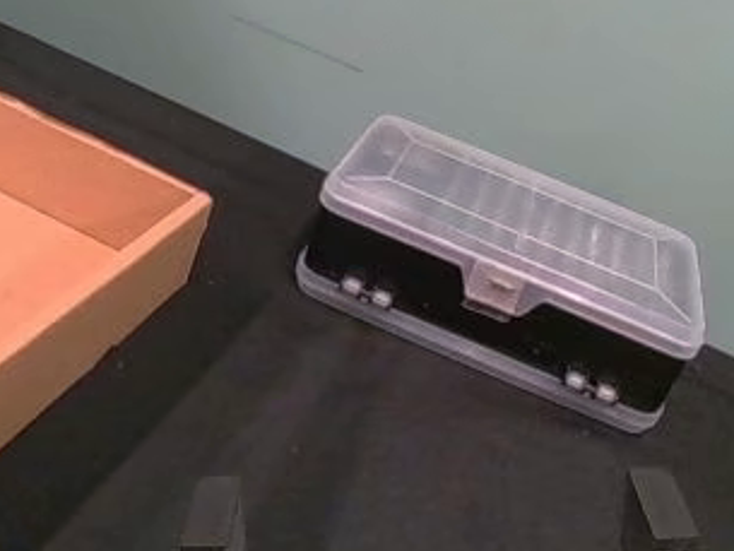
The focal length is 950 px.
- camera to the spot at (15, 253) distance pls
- Approximately 34 cm.
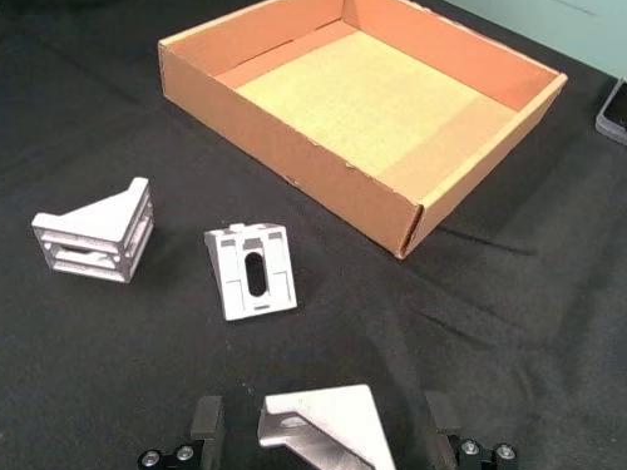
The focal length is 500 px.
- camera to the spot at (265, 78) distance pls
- Approximately 37 cm.
